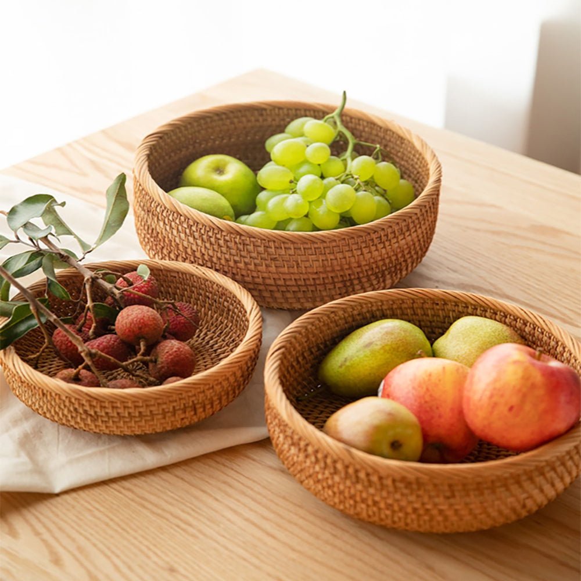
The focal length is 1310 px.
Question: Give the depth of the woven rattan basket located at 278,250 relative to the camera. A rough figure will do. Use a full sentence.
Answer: The distance between the lens and the woven rattan basket located at 278,250 is 114 cm.

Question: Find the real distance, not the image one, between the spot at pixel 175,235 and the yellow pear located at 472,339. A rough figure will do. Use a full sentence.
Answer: The spot at pixel 175,235 and the yellow pear located at 472,339 are 29 cm apart.

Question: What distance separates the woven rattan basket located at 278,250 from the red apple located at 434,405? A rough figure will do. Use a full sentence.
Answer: The Euclidean distance from the woven rattan basket located at 278,250 to the red apple located at 434,405 measures 23 cm.

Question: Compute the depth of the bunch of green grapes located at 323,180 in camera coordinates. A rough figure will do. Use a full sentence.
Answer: From the viewpoint of this photo, the bunch of green grapes located at 323,180 is 124 cm away.

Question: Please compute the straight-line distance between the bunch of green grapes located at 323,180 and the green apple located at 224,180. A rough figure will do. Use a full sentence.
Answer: Measured point to point, the bunch of green grapes located at 323,180 and the green apple located at 224,180 are 10 cm apart.

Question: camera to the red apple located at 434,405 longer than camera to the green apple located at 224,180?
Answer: no

